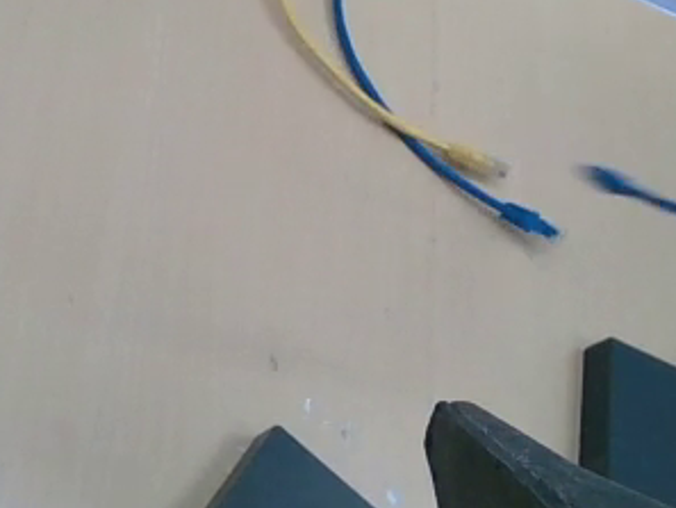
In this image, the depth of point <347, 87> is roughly 0.573 m.
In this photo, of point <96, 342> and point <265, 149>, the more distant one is point <265, 149>.
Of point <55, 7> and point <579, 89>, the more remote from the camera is point <579, 89>.
